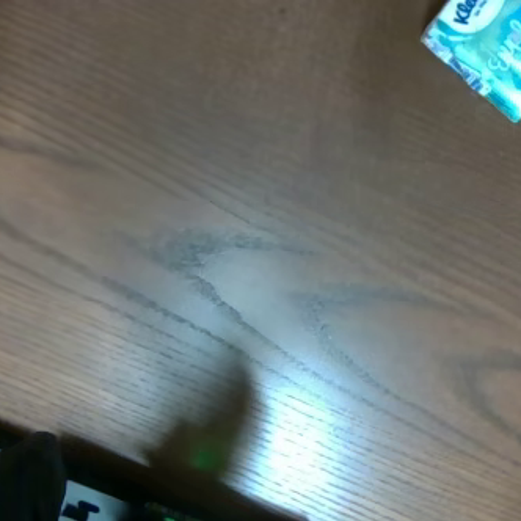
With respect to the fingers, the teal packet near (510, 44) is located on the right.
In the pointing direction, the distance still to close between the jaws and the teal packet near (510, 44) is 22.6 centimeters.
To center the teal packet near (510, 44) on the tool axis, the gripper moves 11.1 centimeters to the right and 6.8 centimeters up.
